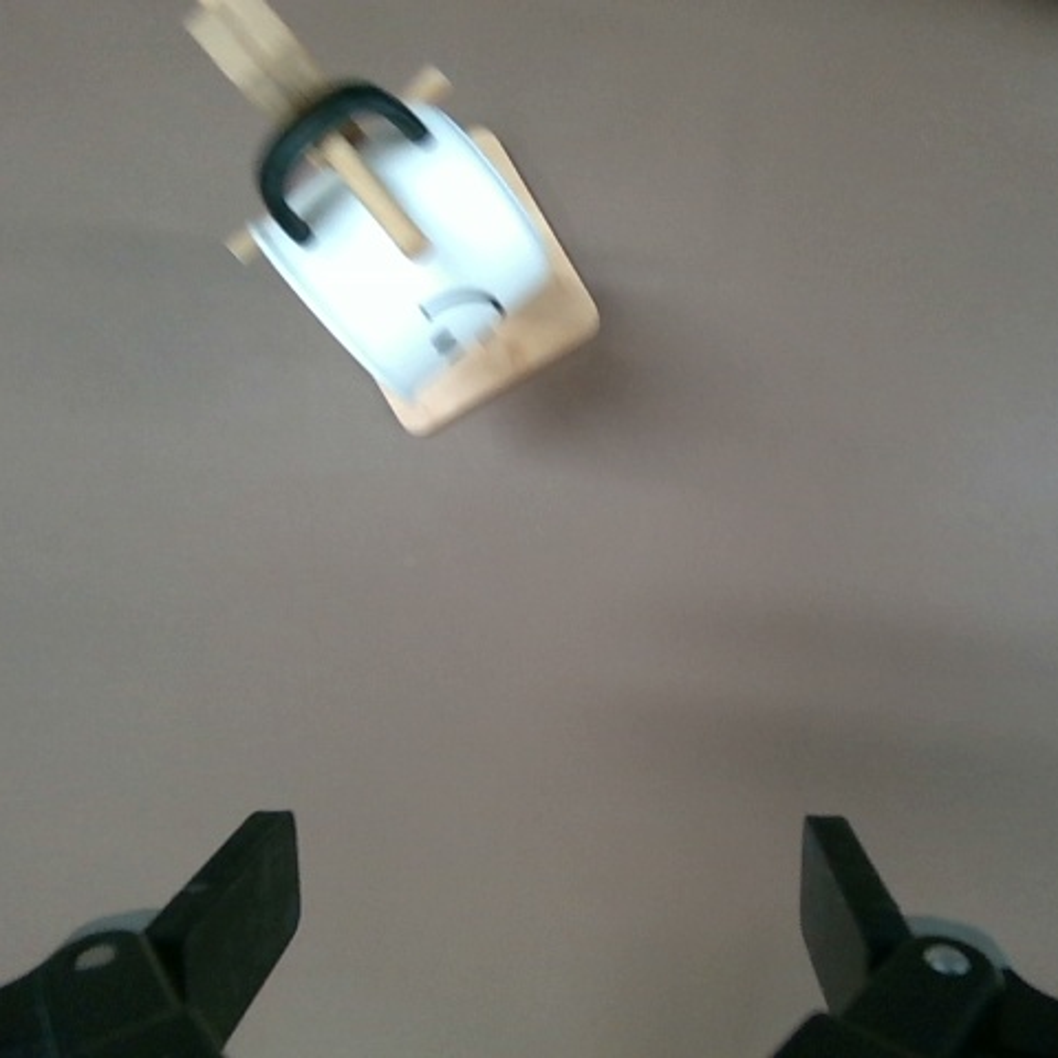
open gripper how much for the cup at <400, 309> in inches? Format: JSON Answer: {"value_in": 4.1}
How much distance separates the camera from the cup at <400, 309> in inches? Format: JSON Answer: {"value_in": 12.9}
